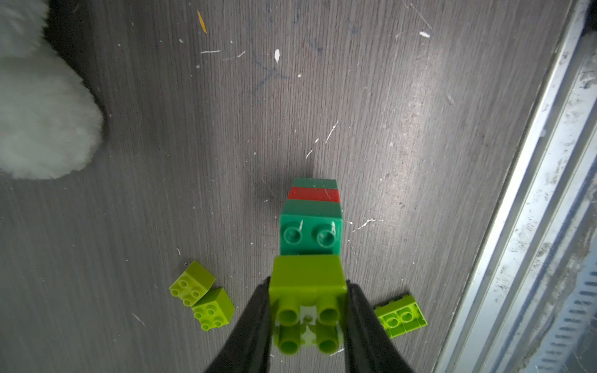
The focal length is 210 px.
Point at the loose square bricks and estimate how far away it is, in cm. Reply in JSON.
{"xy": [213, 308], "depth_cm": 22.4}
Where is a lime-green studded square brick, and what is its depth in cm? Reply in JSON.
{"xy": [308, 280], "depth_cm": 8.4}
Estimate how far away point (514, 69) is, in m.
0.163
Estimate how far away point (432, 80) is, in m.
0.168
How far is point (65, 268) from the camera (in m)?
0.251
